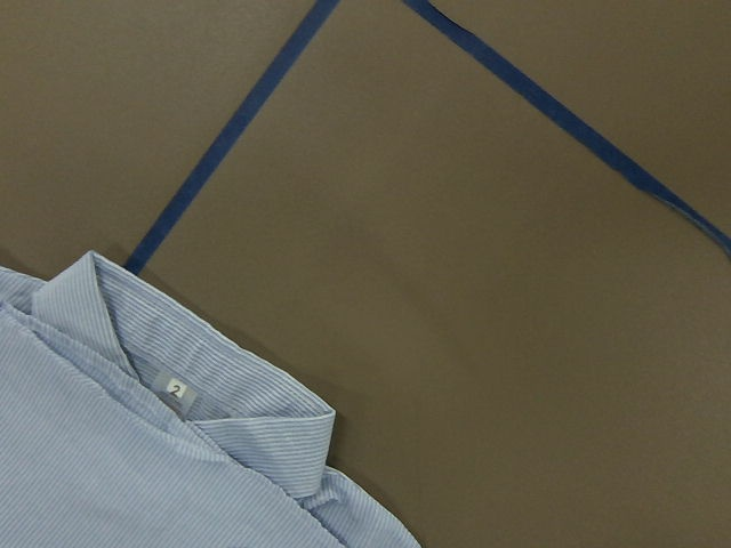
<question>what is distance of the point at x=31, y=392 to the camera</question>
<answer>Estimated at 12.0in.</answer>
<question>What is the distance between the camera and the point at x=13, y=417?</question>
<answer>About 12.1in from the camera.</answer>
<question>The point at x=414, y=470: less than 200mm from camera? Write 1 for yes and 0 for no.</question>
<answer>0</answer>
